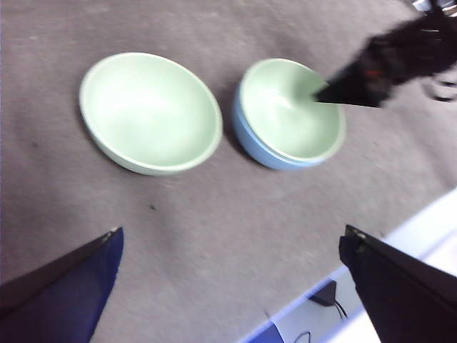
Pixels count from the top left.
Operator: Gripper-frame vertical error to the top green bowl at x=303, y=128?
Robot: 3.1 centimeters down
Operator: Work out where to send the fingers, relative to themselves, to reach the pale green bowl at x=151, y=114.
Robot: 9.6 centimeters left; 0.1 centimeters up; 26.5 centimeters forward
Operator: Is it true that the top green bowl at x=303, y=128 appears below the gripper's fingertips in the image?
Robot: no
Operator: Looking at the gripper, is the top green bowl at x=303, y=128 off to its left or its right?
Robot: right
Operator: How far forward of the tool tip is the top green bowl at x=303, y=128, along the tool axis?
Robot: 33.2 centimeters
